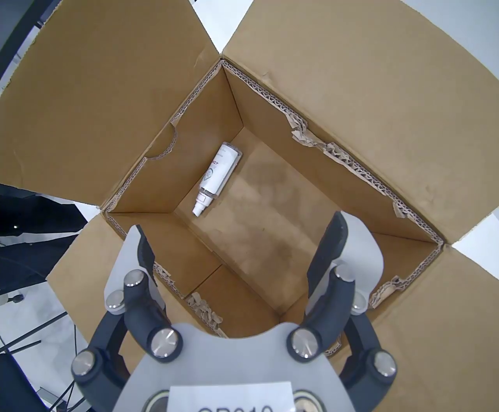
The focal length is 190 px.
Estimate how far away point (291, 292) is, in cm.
33.3
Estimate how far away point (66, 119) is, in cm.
15.1
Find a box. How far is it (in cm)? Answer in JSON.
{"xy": [351, 77], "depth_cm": 16.6}
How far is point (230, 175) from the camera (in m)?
0.357
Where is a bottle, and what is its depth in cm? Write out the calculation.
Location: (216, 176)
Opposite edges: (194, 214), (234, 146)
Apparent span = sqrt((234 - 194)**2 + (214 - 146)**2) = 79 px
True span ~ 14.0 cm
Distance = focal length * true span / apparent span = 190 * 14.0 / 79 = 33.7 cm
